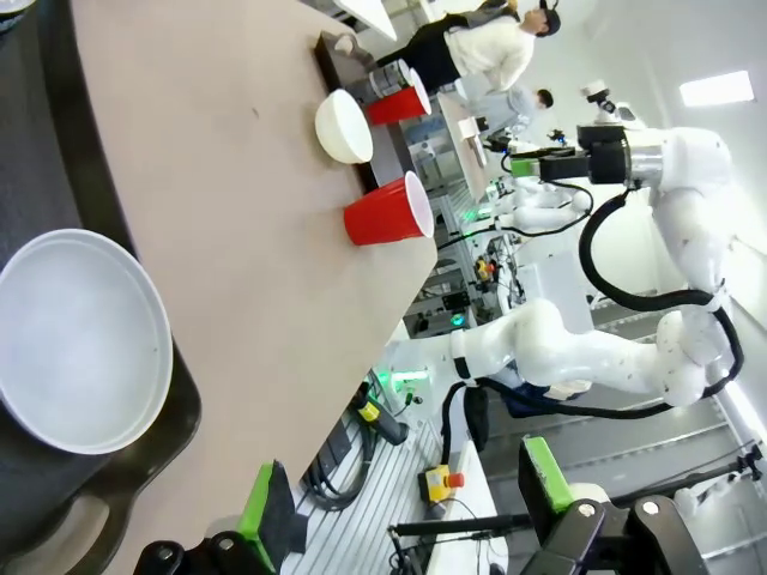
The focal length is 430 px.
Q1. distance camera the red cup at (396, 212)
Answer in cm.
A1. 57.8 centimetres

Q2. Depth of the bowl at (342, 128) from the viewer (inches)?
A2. 21.8 inches

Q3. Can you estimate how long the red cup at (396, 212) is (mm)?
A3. 130 millimetres

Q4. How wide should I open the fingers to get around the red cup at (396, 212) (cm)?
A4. 7.7 centimetres

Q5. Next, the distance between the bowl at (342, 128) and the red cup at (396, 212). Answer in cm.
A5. 13.6 centimetres

